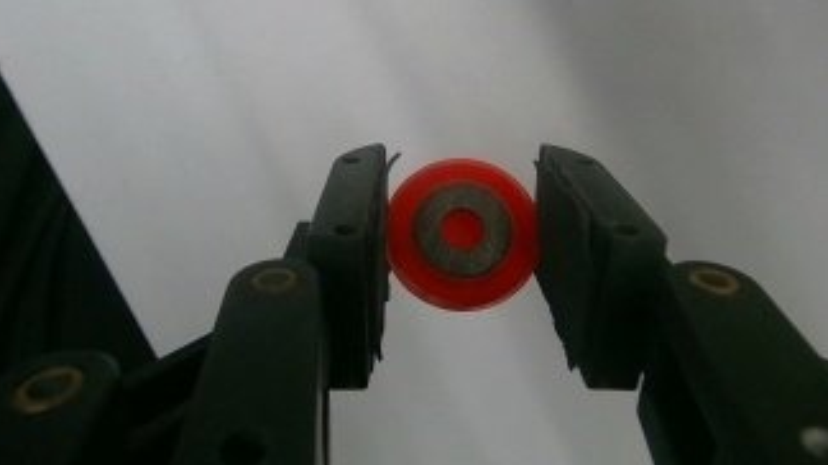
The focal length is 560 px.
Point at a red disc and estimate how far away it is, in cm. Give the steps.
Location: (458, 292)
Opposite edges: (462, 159), (462, 310)
Size in pixels = 310 - 159 = 151 px
Actual size: about 2.4 cm
Distance from the camera = focal length * actual size / size in pixels = 560 * 2.4 / 151 = 8.9 cm
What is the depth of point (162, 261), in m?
0.19
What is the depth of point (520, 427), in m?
0.18
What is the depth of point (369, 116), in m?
0.18
